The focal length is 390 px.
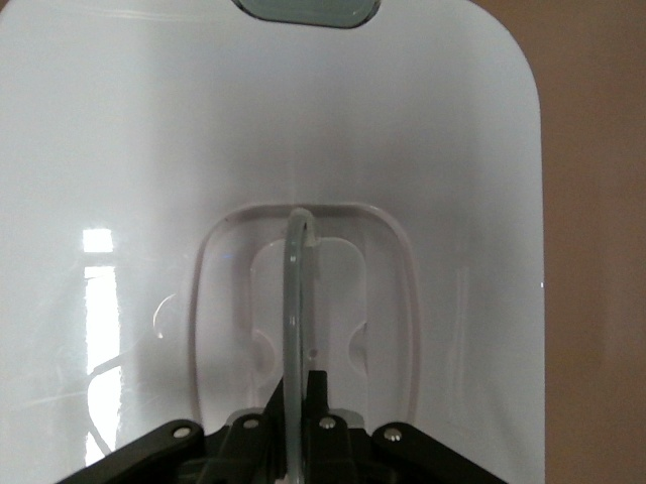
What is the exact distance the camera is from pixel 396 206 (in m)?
0.239

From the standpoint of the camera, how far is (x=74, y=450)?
19.7cm

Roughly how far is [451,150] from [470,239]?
57mm

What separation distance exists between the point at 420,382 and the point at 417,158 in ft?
0.461

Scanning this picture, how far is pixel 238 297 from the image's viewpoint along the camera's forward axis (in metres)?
0.219

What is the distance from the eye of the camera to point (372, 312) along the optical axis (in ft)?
0.790

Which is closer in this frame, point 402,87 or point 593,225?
point 402,87

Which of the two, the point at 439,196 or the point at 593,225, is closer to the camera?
the point at 439,196

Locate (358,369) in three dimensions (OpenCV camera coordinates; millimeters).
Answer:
(20, 76, 240)

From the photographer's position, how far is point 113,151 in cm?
19.7

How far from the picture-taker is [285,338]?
15.3cm

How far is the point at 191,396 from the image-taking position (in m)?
0.213

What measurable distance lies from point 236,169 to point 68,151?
0.081m

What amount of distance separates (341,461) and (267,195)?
159 mm

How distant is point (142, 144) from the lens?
20.2 centimetres

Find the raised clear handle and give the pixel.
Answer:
(294, 314)

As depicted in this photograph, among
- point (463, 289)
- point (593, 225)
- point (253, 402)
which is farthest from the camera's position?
point (593, 225)

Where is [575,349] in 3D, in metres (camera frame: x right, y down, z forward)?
(0.227, 0.094, 0.353)
